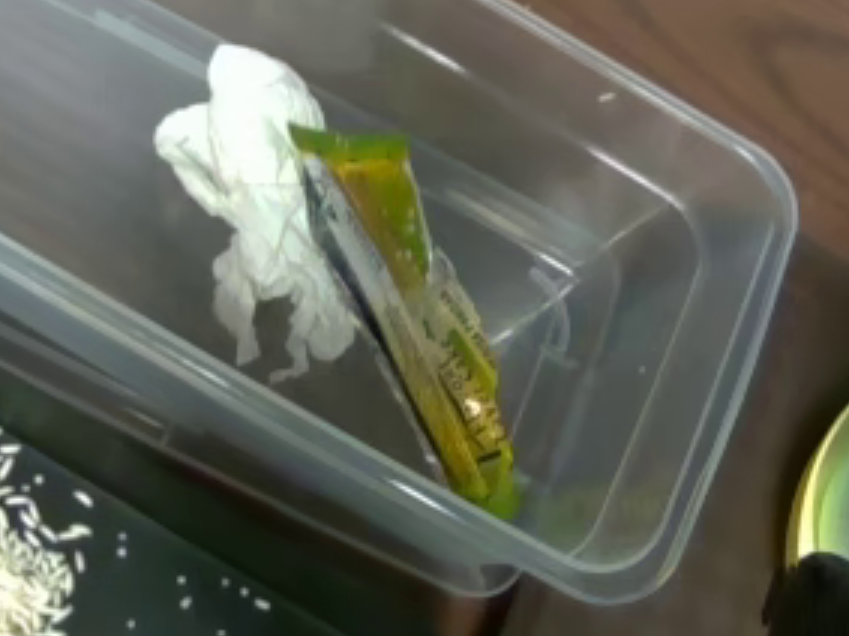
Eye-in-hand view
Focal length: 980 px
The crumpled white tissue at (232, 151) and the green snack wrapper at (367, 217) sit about 0.048 m from each other.
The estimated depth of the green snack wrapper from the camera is 0.304 m.
